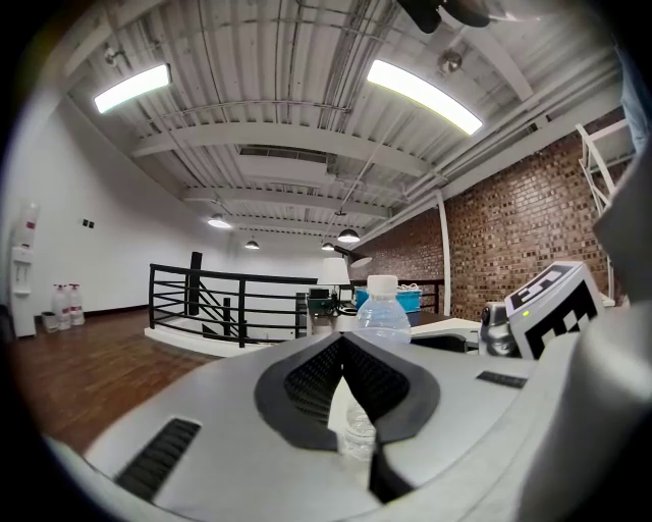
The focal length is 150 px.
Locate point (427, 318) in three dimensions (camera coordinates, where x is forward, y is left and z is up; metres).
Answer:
(0.784, -0.542, -0.352)

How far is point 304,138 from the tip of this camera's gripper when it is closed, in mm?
2241

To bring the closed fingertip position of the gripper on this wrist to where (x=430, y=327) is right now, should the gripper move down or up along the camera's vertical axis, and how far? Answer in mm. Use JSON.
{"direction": "down", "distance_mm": 274}

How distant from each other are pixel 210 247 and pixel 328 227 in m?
3.699

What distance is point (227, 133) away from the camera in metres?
1.410

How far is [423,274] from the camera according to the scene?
8.579 ft

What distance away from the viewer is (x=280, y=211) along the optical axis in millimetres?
4181

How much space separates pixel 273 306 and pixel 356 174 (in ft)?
14.314

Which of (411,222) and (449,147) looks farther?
(411,222)

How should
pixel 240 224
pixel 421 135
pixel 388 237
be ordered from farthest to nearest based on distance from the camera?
pixel 240 224, pixel 388 237, pixel 421 135

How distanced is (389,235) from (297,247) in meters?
3.083

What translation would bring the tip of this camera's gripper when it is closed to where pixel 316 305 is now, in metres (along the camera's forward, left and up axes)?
(0.999, 0.140, -0.297)

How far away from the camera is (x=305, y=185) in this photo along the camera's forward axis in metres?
2.598

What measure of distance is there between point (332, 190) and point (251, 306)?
4.203 m

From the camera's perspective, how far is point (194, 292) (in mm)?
2097

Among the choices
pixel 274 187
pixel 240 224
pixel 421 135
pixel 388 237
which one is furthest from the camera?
pixel 240 224

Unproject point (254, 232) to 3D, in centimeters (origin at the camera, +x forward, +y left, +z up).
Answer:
(499.3, 279.9, 88.7)

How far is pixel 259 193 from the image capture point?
3094 millimetres

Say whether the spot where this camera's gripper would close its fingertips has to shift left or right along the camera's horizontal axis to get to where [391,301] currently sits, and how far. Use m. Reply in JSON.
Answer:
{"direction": "right", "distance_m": 0.048}

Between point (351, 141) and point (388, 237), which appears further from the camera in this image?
point (388, 237)

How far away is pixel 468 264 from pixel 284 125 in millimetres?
3105

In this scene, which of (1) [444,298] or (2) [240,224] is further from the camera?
(2) [240,224]

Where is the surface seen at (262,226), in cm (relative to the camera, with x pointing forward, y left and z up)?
(456.0, 227.4, 99.7)

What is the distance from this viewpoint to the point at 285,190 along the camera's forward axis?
10.394ft

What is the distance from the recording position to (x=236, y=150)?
6.275 feet

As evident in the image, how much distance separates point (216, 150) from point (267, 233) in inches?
134.63

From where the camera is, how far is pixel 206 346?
1379mm
